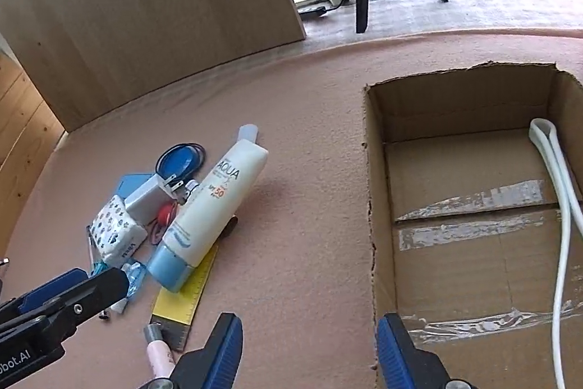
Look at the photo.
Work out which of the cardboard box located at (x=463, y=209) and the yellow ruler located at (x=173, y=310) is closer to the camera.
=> the cardboard box
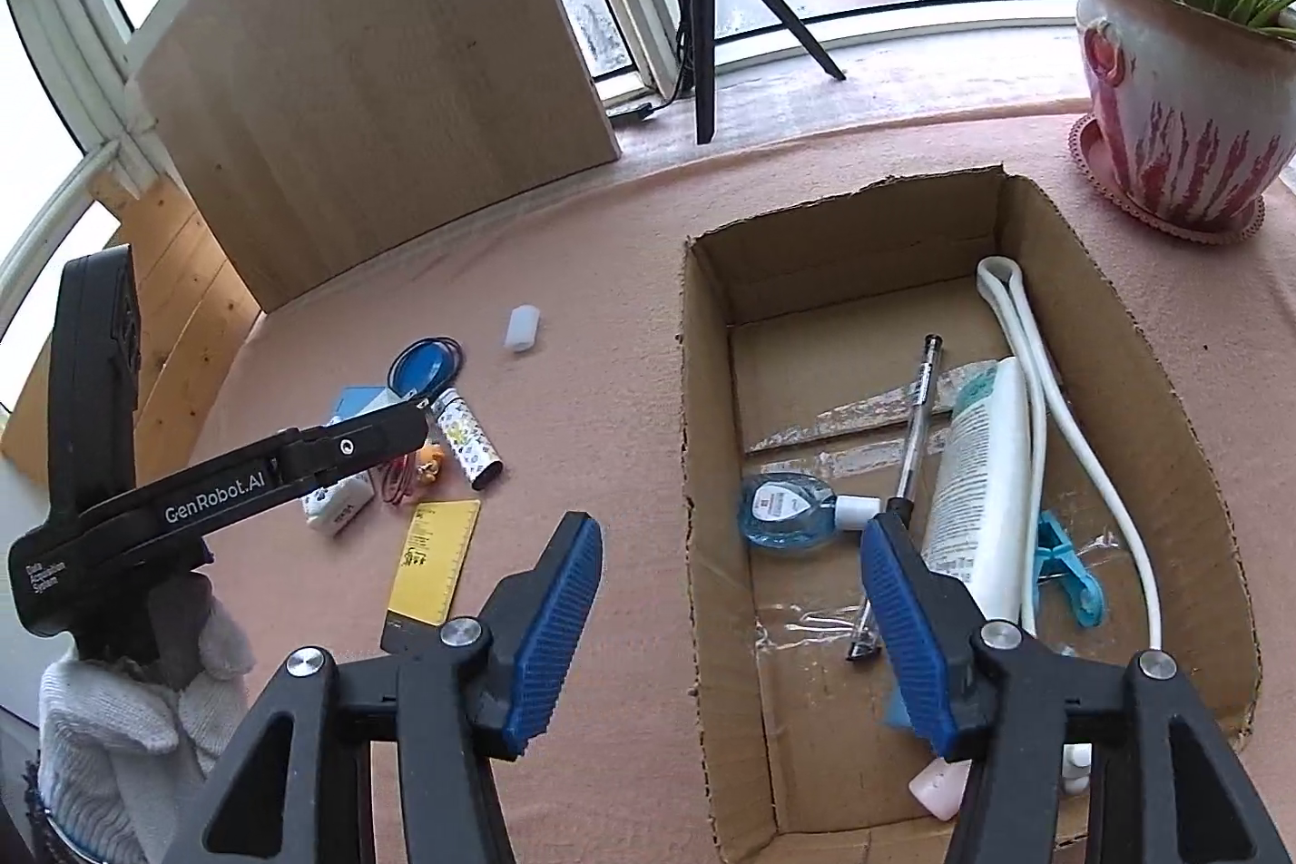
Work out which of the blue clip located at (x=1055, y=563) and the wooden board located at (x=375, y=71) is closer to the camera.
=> the blue clip
